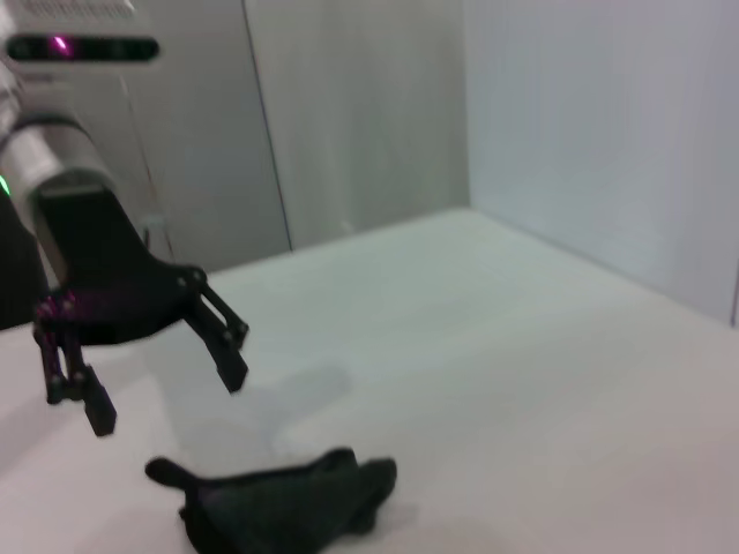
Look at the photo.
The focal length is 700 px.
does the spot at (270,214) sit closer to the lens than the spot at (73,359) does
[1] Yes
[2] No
2
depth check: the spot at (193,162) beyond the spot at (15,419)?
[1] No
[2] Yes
2
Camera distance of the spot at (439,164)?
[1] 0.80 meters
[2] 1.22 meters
2
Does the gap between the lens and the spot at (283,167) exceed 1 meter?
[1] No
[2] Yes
2
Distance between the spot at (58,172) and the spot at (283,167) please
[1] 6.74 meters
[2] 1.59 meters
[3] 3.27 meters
2
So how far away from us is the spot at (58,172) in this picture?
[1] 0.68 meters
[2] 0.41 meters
2
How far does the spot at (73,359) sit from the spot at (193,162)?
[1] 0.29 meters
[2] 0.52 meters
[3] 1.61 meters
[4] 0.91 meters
3
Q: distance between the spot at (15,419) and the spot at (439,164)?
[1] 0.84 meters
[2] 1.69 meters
1
